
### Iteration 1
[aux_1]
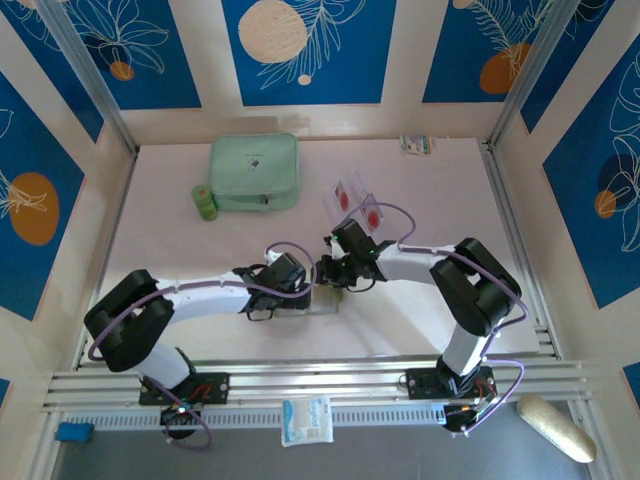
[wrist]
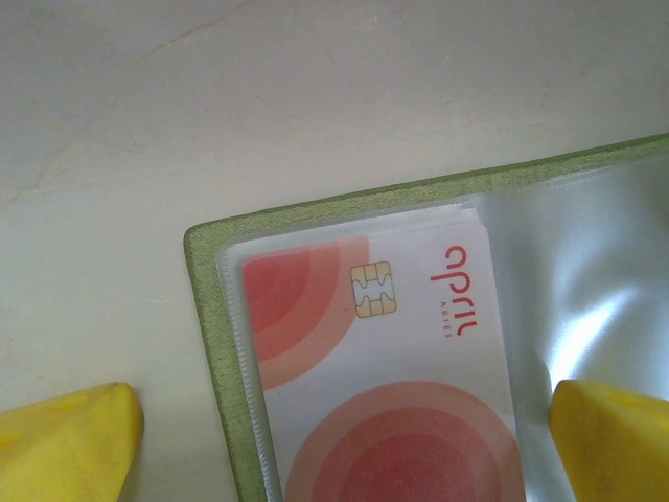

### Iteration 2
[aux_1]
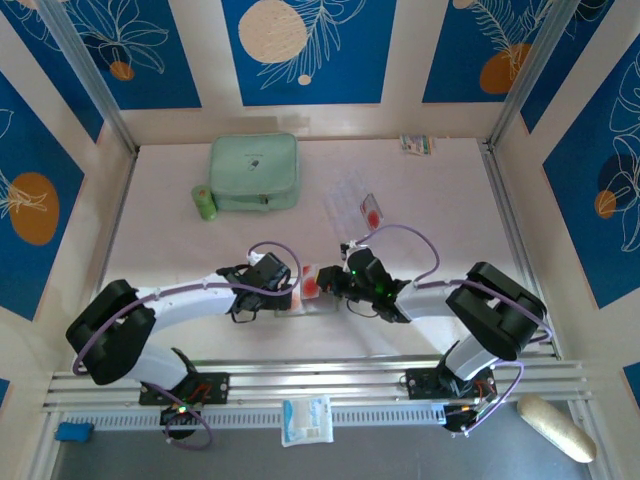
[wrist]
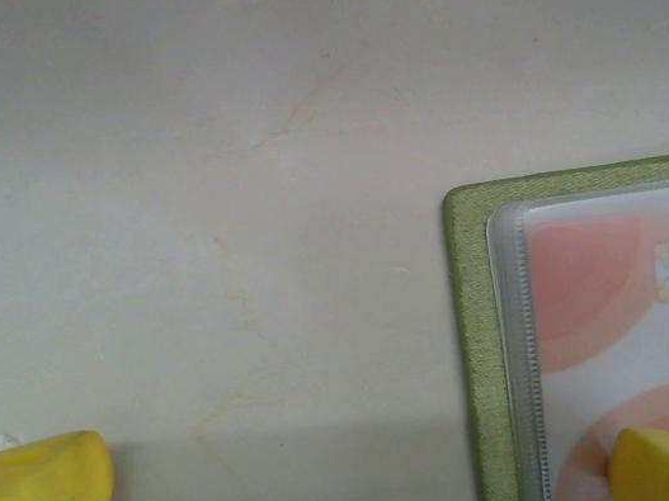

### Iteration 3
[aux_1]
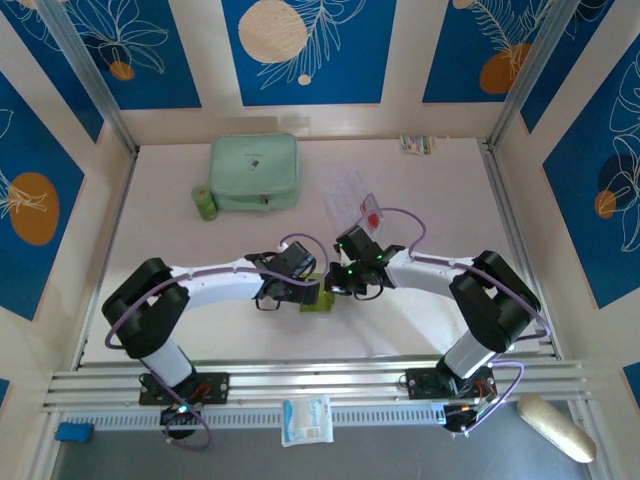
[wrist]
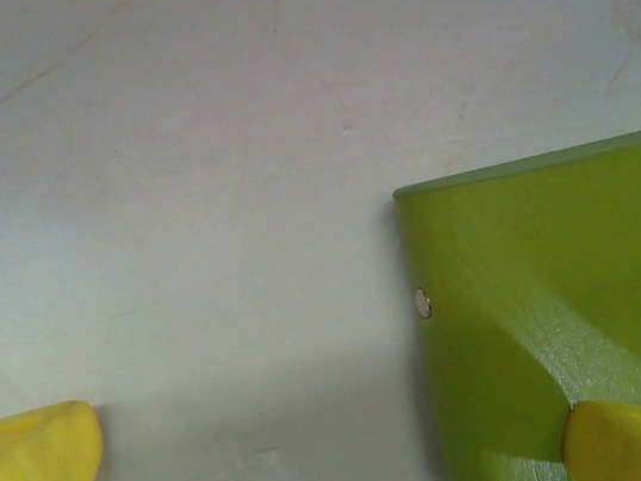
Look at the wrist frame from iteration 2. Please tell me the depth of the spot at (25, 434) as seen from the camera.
4.0 inches, roughly.
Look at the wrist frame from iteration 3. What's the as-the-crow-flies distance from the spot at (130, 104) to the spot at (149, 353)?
My estimate is 2.0 inches.
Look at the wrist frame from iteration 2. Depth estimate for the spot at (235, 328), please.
Roughly 4.0 inches from the viewpoint.
